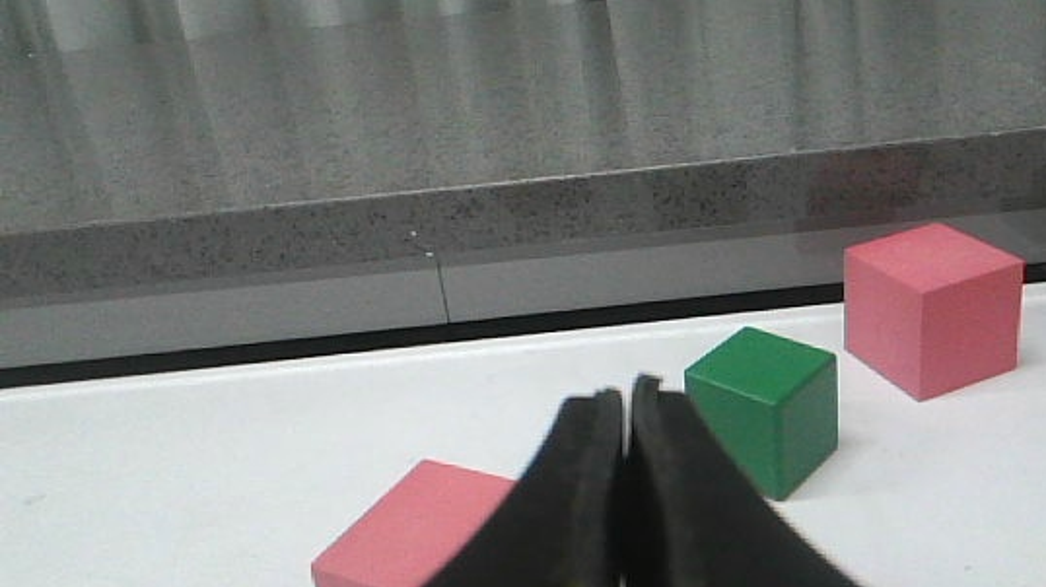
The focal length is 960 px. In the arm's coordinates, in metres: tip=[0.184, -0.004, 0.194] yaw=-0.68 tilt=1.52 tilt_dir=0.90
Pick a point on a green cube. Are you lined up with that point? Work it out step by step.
Green cube: at (763, 389)
Spot straight below the gripper: below the image
Gap right in the image: about 0.045 m
Gap up in the image: about 0.242 m
Image right, in the arm's axes = (cos(yaw), sin(yaw)) = (cos(-0.68), sin(-0.68)) = (0.778, -0.629)
Image up, in the arm's axes = (-sin(yaw), cos(yaw)) = (0.629, 0.778)
Move = gap right * image right + gap up * image up = 0.045 * (0.778, -0.629) + 0.242 * (0.629, 0.778) = (0.187, 0.160) m
Goal = tip + move = (0.184, -0.004) + (0.187, 0.160) = (0.371, 0.156) m
Distance to move = sqrt(0.187^2 + 0.160^2) = 0.246 m
Lined up (within 0.02 m)? 0.246 >= 0.02, so no
